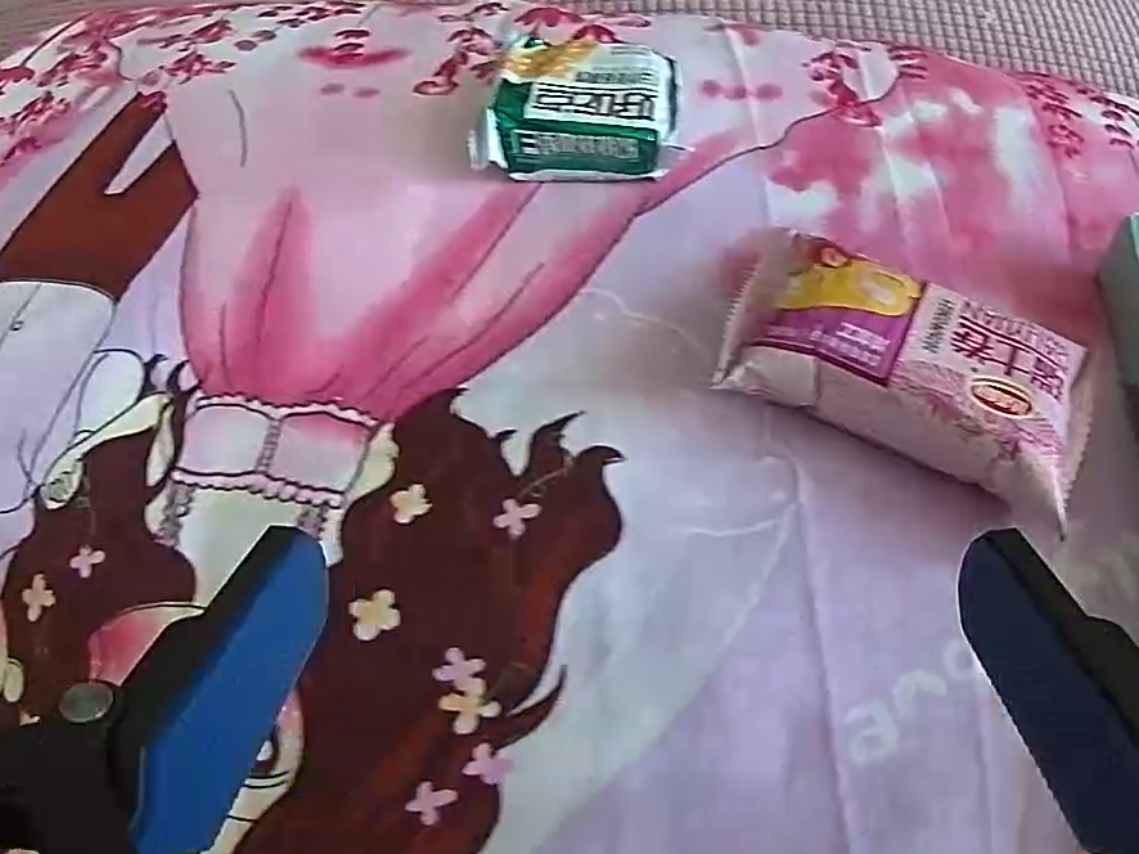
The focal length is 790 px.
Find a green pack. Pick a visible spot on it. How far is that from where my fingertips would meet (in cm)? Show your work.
Where the fingertips would meet: pixel (636, 521), depth ≈ 13.1 cm
Green pack: pixel (580, 106), depth ≈ 25.5 cm
Ahead = object depth − fingertip depth = 25.5 − 13.1 = 12.4 cm
Right of the fingertips ≈ -1.9 cm
Down from the fingertips ≈ -10.4 cm
Distance = √(ahead² + right² + down²) = √(12.4² + (-1.9)² + (-10.4)²) = 16.3 cm
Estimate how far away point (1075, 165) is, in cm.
27.4
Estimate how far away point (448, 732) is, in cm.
16.2
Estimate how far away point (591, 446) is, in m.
0.207
